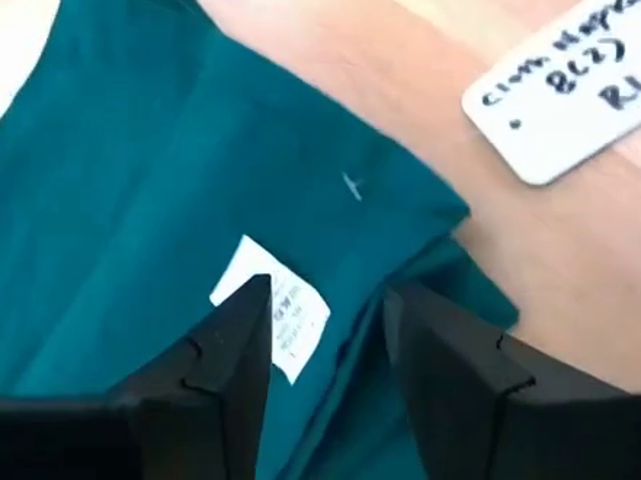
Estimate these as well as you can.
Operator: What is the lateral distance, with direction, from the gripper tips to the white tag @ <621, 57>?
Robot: Right: 7.1 centimeters
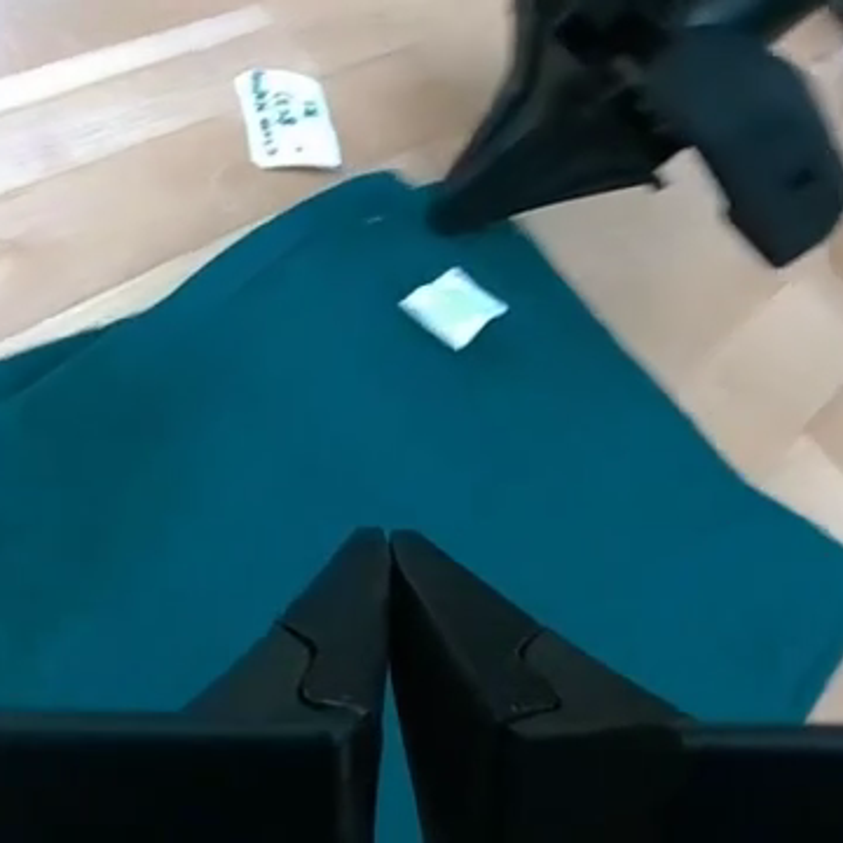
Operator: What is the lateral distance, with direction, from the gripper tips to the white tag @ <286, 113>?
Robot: Left: 2.1 centimeters
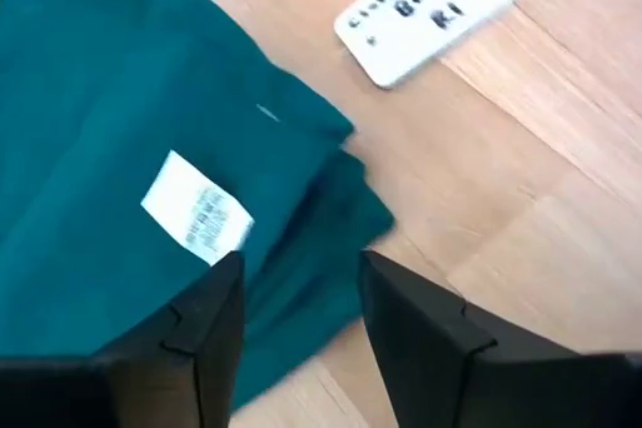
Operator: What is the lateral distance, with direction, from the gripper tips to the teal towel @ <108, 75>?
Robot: Left: 8.8 centimeters
